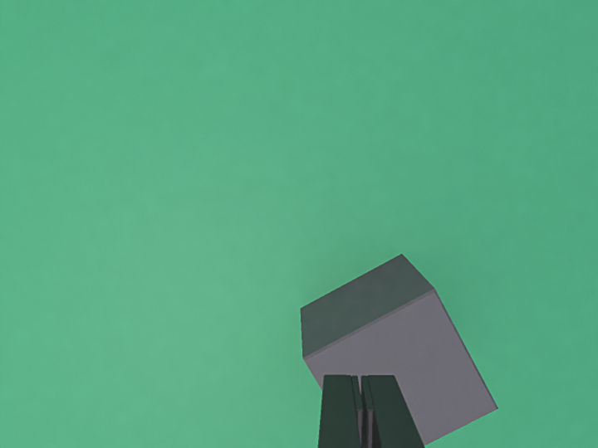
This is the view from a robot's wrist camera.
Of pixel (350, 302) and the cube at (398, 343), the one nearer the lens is the cube at (398, 343).
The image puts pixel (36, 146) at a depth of 7 in.
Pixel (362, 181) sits 7 in from the camera.
